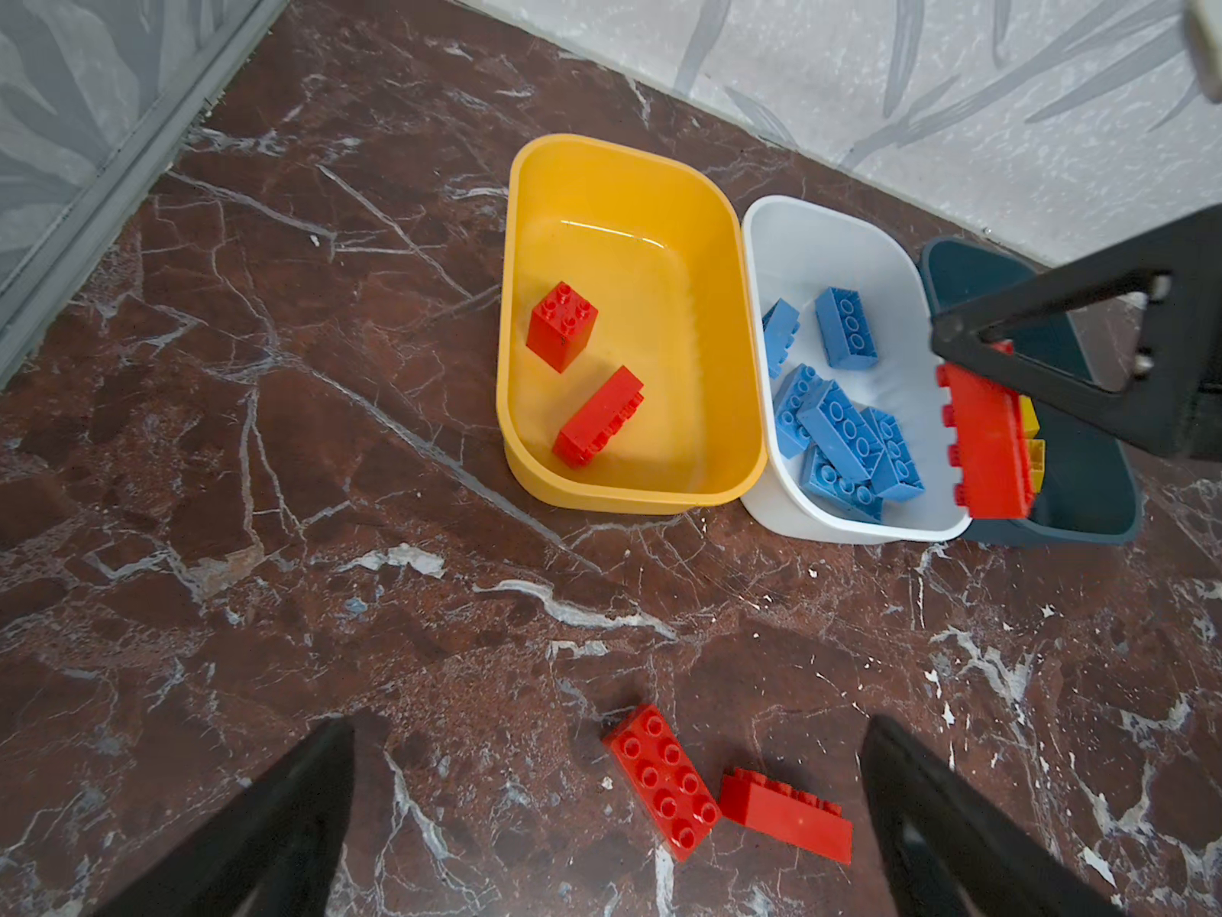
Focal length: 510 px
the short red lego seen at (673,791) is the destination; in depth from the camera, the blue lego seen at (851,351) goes closer
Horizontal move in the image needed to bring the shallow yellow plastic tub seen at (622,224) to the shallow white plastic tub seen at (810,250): right.
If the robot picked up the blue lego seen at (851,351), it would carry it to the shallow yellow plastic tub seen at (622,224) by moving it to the left in the frame.
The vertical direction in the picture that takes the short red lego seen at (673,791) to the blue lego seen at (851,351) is up.
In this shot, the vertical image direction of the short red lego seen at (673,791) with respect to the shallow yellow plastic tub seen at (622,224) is down.
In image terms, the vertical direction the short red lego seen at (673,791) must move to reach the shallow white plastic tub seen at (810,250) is up.
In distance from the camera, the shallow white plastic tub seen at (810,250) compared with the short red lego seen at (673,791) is farther.
